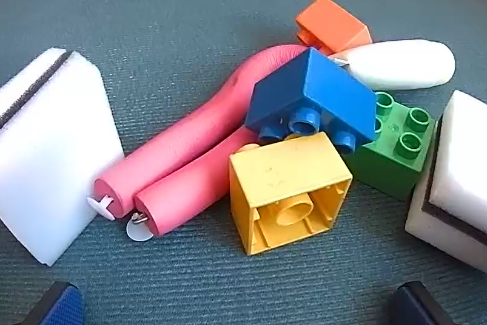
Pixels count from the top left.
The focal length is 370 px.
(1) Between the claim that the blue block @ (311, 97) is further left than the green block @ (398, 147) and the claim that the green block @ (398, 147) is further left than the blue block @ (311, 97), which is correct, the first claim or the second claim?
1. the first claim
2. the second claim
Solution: 1. the first claim
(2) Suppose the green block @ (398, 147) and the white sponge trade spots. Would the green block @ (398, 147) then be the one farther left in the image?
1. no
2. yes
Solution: 2. yes
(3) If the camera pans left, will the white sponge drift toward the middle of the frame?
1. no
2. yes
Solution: 2. yes
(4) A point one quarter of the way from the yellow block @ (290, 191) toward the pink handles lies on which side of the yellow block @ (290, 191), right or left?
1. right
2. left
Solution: 2. left
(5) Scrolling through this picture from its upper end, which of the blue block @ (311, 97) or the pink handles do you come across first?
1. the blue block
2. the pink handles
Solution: 1. the blue block
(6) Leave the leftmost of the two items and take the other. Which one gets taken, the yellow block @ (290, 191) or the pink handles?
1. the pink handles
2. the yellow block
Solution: 2. the yellow block
